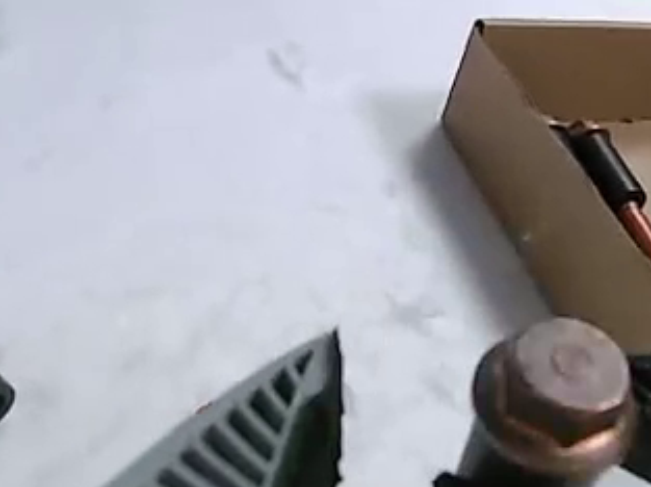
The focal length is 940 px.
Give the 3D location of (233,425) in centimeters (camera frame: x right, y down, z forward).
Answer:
(-1.0, 2.1, 11.0)

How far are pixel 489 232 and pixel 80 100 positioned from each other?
0.509 ft

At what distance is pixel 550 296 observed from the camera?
31.4cm

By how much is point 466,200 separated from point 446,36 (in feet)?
0.400

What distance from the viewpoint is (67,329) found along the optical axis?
0.884 feet

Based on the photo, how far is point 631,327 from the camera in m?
0.277

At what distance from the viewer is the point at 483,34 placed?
0.350 m

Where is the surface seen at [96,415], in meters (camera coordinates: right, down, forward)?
(-0.059, 0.044, 0.252)

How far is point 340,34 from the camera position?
418 mm

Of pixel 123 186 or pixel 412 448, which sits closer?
pixel 412 448

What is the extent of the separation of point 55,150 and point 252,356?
0.105m

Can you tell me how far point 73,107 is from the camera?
34.2cm

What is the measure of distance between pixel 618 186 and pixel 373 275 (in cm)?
10.3

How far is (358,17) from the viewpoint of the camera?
0.432 m

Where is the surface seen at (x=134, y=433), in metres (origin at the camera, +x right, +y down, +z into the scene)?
(-0.049, 0.049, 0.250)

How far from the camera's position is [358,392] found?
27.3cm

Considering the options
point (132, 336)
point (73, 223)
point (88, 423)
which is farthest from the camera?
point (73, 223)

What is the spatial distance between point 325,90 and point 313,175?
0.057m

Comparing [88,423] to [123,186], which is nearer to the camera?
[88,423]

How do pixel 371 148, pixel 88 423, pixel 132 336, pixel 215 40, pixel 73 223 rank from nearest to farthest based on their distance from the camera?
pixel 88 423
pixel 132 336
pixel 73 223
pixel 371 148
pixel 215 40

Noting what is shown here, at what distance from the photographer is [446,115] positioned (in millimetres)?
375

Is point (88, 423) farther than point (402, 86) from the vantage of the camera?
No

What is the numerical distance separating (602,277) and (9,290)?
17.6cm
